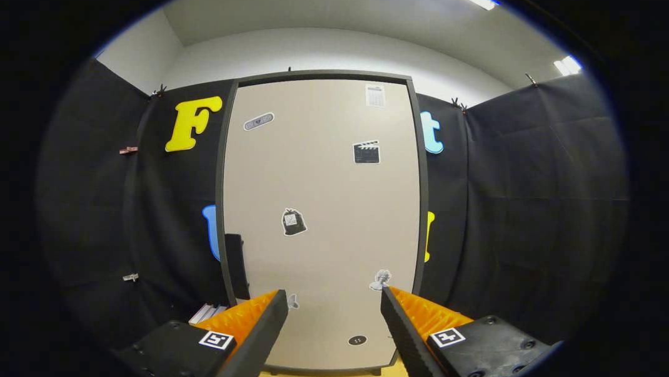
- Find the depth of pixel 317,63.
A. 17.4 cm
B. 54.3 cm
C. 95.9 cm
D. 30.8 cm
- C.
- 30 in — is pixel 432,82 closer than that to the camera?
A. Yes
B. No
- B.
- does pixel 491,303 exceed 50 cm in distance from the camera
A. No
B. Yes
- B.
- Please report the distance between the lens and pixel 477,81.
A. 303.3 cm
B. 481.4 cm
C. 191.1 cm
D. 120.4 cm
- D.
